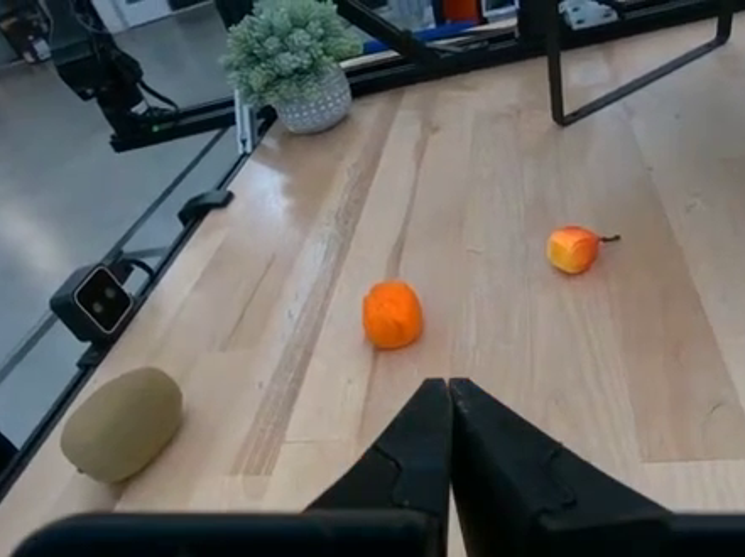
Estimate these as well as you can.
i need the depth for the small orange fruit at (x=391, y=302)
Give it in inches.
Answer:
13.1 inches.
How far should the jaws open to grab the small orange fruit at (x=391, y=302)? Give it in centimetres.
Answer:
3.5 centimetres.
